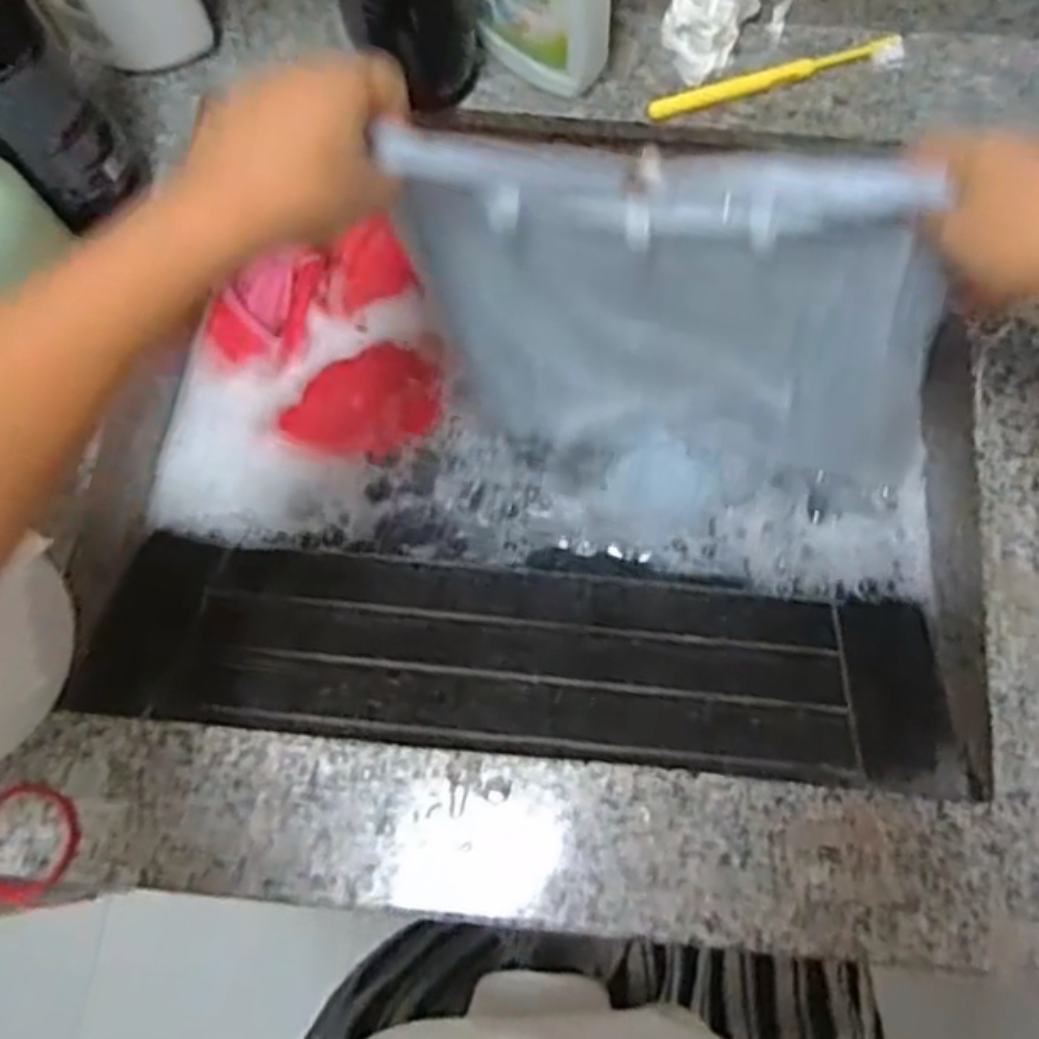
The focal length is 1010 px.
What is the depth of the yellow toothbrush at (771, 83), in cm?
66.1
